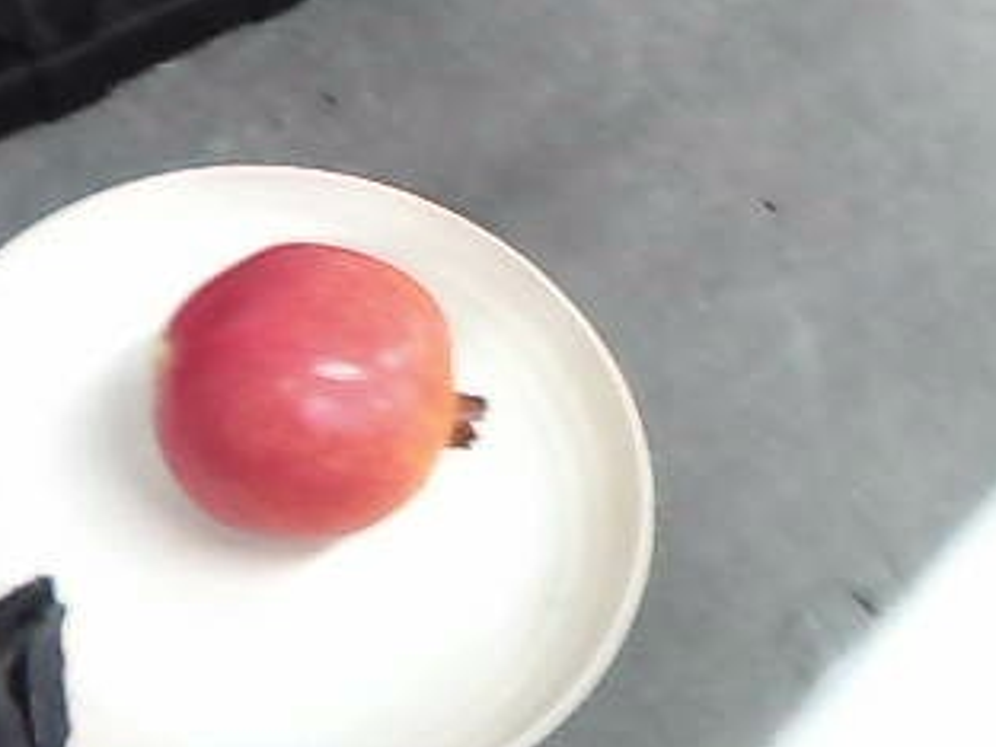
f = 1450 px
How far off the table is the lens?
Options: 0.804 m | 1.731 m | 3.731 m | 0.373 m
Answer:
0.373 m
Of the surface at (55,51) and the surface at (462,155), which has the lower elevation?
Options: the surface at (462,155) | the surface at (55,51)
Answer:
the surface at (462,155)
